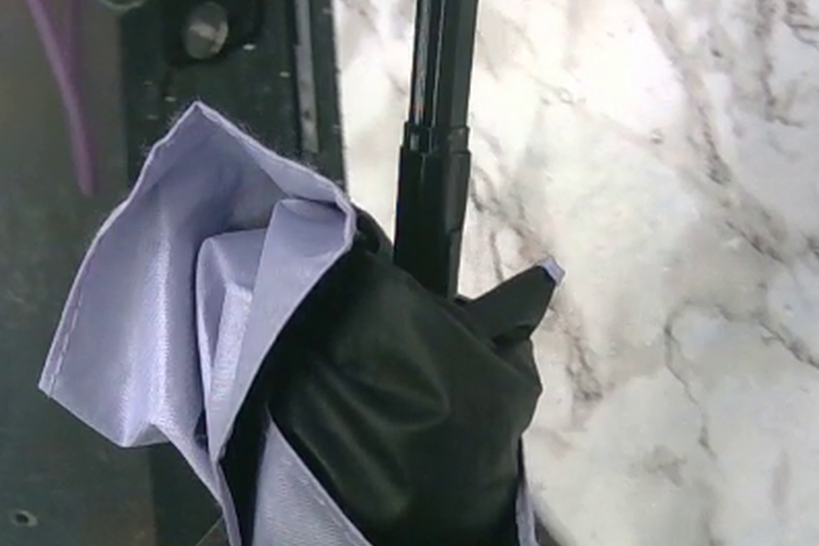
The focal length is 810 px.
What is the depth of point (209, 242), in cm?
9.2
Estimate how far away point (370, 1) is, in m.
0.39
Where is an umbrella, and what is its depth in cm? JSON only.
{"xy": [246, 324], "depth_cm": 8.6}
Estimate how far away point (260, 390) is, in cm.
8.7
